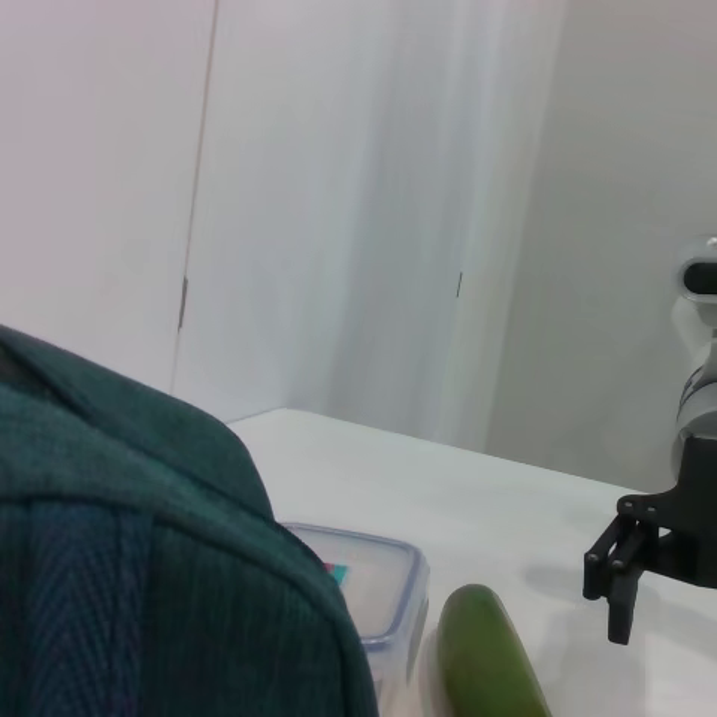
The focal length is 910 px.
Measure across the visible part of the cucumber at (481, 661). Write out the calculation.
Real size ≈ 4.7 cm
Endpoints: (441, 678), (522, 644)
Size in the image = √((522 − 441)² + (678 − 644)²) = 88 px
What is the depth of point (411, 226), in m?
1.253
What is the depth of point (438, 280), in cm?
141.2
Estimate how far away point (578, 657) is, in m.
0.550
